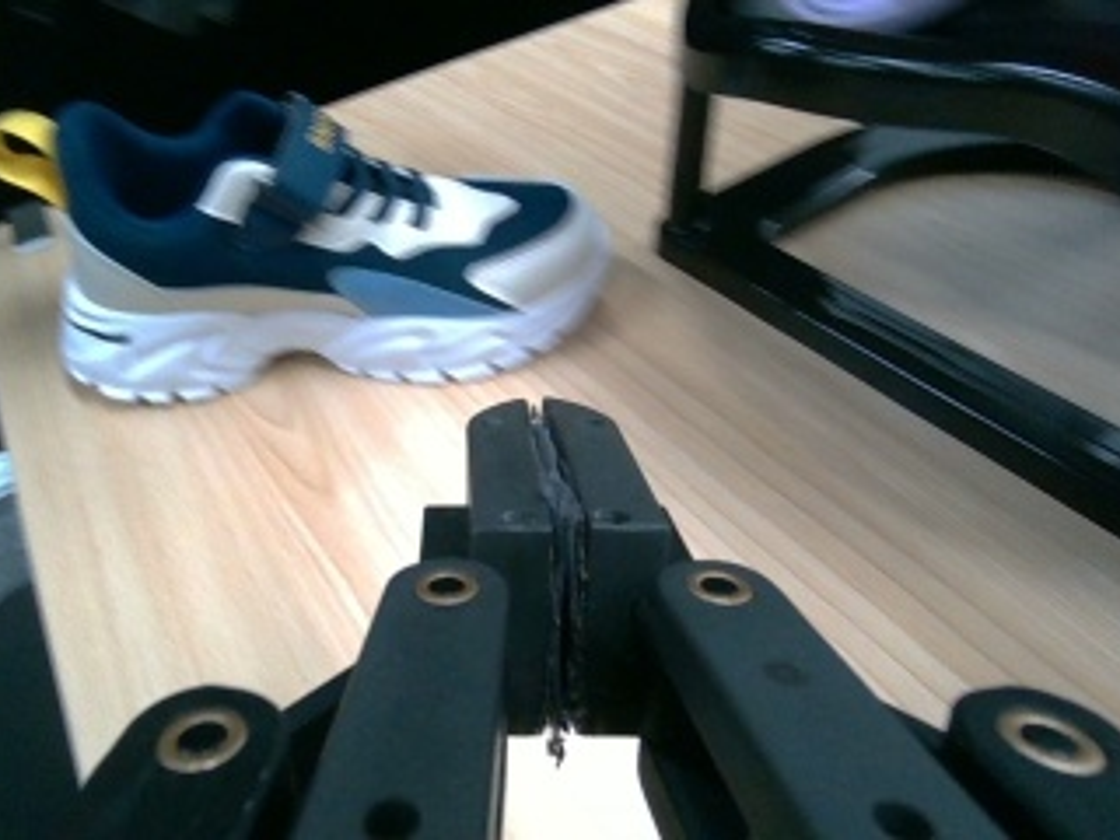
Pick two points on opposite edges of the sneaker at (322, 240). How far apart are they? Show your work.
Actual size ≈ 19.7 cm
Edges: (72, 257), (600, 223)
Size in pixels = √((600 − 72)² + (257 − 223)²) = 529 px
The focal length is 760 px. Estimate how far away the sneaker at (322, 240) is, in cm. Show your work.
Distance = focal length × actual size ÷ size in pixels = 760 × 19.7 ÷ 529 = 28.3 cm
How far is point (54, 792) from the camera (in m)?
0.273
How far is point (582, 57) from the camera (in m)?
0.504
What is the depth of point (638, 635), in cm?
7.6
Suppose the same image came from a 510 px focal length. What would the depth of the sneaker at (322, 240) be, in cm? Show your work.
Distance = focal length × actual size ÷ size in pixels = 510 × 19.7 ÷ 529 = 19.0 cm
